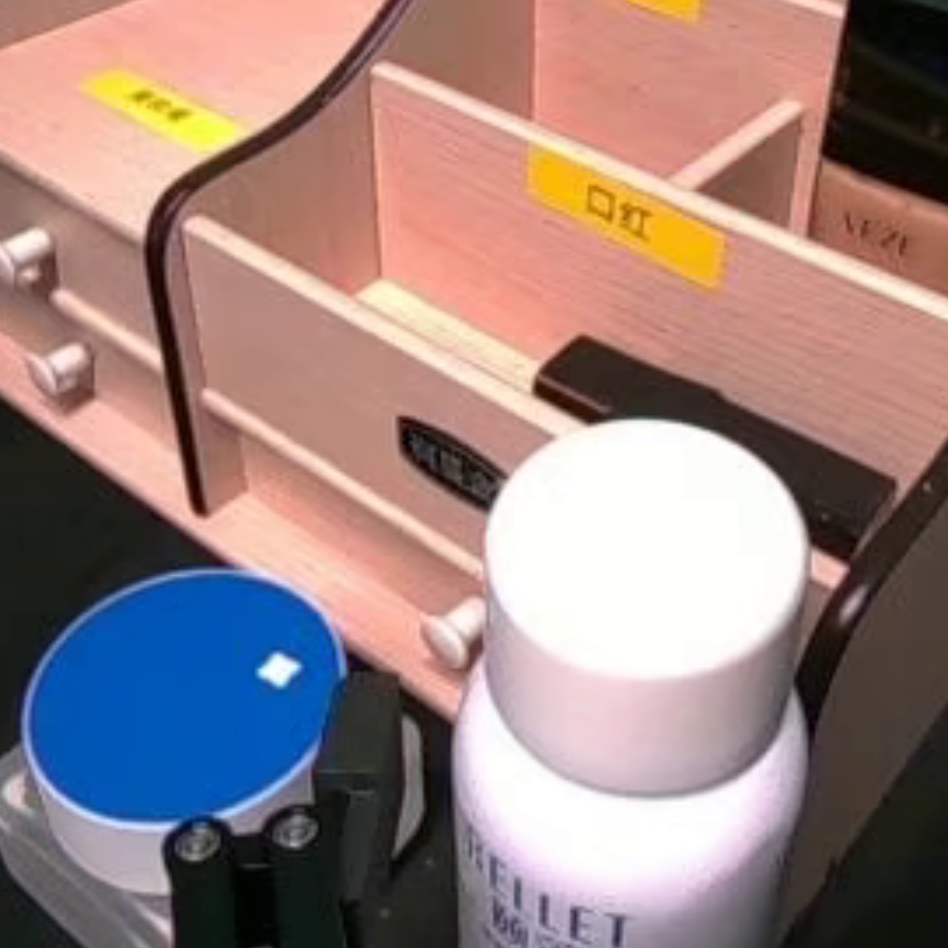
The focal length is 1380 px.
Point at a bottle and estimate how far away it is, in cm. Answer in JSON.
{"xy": [942, 64], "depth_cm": 26.3}
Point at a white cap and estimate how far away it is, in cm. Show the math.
Location: (645, 540)
Edges: (641, 793), (650, 422)
Apparent size = √((650 - 641)² + (793 - 422)²) = 371 px
Actual size ≈ 4.1 cm
Depth = focal length × actual size / apparent size = 1380 × 4.1 / 371 = 15.3 cm
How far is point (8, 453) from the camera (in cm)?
35.7
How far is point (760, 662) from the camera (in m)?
0.145
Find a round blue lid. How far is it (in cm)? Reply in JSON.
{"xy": [180, 704], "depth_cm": 23.3}
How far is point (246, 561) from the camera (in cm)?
32.7
